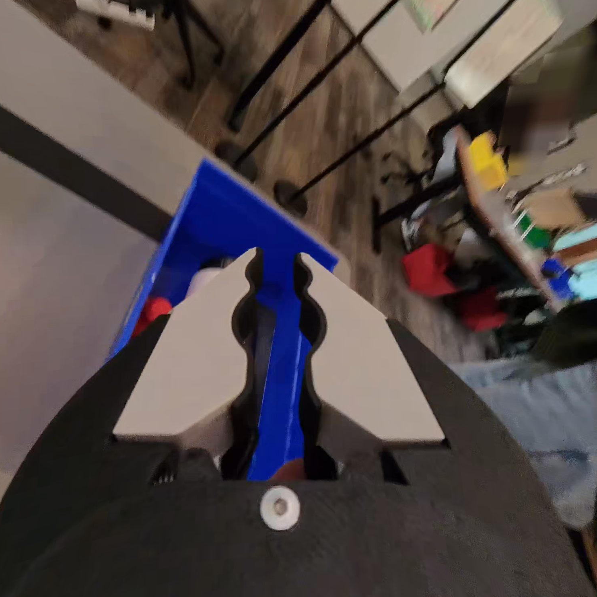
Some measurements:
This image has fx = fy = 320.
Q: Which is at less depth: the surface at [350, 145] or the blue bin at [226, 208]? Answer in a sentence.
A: Looking at the surface at [350, 145] and the blue bin at [226, 208], what sits nearer the lens is the blue bin at [226, 208].
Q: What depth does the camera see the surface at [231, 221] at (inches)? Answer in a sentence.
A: Along the camera's viewing axis, the surface at [231, 221] is 15.0in out.
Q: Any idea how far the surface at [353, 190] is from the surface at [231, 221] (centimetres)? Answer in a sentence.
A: The distance from the surface at [353, 190] to the surface at [231, 221] is 225.4cm.
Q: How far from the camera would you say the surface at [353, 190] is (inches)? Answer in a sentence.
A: The camera is separated from the surface at [353, 190] by 96.7in.
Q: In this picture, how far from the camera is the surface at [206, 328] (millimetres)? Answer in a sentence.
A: Along the camera's viewing axis, the surface at [206, 328] is 89mm out.
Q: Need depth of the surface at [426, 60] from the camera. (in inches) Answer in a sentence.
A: The range from the camera to the surface at [426, 60] is 149.4in.
